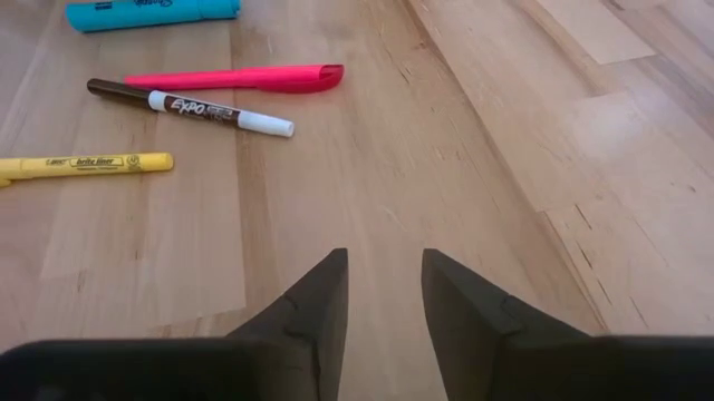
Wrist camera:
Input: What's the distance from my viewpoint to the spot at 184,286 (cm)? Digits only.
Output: 15.6
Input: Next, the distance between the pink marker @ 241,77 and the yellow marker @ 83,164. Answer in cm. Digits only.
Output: 9.8
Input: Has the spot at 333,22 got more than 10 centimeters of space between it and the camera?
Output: Yes
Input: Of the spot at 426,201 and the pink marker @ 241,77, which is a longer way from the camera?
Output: pink marker @ 241,77
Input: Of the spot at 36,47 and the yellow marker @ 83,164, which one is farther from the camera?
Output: spot at 36,47
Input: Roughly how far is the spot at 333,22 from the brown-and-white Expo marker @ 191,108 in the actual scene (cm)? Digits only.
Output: 12.3
